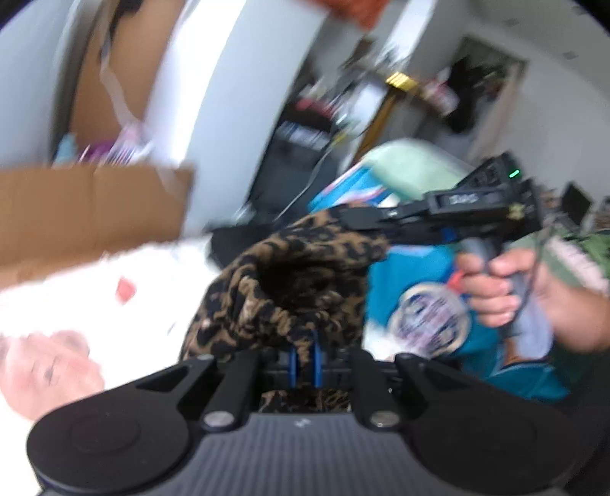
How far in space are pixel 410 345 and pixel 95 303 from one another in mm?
707

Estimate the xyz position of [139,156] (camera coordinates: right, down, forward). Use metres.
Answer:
(-0.376, -0.257, 0.528)

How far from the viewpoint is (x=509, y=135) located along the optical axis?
1.644 meters

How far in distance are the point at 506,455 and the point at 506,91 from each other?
2.652 metres

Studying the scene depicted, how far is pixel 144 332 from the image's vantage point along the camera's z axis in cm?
43.8

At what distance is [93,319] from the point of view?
40.0cm

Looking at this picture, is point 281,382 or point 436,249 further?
point 436,249

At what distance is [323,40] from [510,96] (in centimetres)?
203.5

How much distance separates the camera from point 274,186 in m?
1.015

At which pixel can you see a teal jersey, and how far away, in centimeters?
(419, 290), 58.1 centimeters

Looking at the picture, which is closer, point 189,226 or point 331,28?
point 189,226

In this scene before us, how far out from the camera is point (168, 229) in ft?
2.135

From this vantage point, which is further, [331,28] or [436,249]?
[331,28]

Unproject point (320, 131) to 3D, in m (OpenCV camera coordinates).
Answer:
(0.067, -0.539, 1.015)

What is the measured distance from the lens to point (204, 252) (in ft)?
2.203

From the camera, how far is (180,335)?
47.0 cm

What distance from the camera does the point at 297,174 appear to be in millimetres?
1029

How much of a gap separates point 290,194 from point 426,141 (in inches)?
90.53
